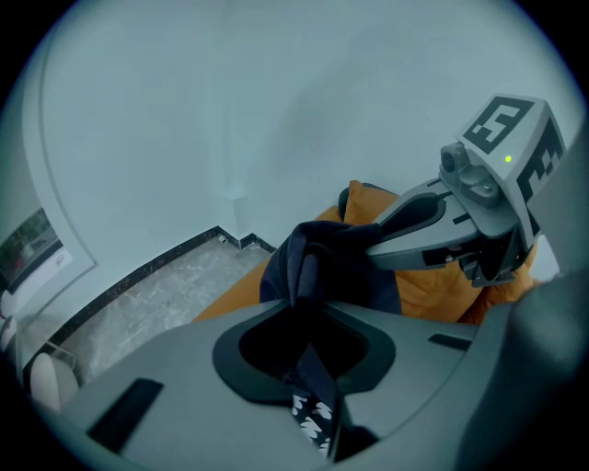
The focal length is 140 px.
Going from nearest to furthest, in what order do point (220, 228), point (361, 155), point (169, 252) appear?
point (361, 155)
point (169, 252)
point (220, 228)

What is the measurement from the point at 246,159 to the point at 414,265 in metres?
0.839

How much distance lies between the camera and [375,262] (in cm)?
11.2

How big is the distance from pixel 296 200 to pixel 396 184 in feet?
1.390

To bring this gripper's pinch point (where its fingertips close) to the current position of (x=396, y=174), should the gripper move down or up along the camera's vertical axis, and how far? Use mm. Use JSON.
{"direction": "up", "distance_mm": 256}

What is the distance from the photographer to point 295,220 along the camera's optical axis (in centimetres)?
71.8

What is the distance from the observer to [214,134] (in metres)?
0.660

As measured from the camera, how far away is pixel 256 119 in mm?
546

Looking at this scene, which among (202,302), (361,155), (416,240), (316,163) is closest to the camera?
(416,240)

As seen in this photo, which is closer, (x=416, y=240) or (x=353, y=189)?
(x=416, y=240)

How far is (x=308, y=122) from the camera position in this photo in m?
0.453

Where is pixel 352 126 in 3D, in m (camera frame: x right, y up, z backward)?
(0.191, 0.372, -0.389)

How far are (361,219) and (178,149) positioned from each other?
36.65 inches

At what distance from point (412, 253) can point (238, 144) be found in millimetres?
885

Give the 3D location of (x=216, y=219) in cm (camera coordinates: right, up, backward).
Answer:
(-61.9, 11.3, -98.5)

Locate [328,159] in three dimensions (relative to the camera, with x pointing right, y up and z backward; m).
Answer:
(0.121, 0.287, -0.490)

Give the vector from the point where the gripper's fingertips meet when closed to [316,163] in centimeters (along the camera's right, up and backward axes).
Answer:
(7.1, 33.9, -41.1)

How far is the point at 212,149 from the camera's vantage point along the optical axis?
705mm

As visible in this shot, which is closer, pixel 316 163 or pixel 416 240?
pixel 416 240

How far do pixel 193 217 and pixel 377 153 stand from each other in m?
1.083

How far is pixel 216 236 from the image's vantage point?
103.1cm

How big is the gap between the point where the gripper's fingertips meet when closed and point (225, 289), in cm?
79.1

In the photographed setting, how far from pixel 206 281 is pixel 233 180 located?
25.72 inches

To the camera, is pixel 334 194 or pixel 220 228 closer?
pixel 334 194

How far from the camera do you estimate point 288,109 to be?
1.504ft

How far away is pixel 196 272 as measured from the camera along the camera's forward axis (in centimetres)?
75.8

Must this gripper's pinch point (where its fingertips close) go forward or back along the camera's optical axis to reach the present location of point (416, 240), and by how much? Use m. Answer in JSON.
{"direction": "back", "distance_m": 0.027}
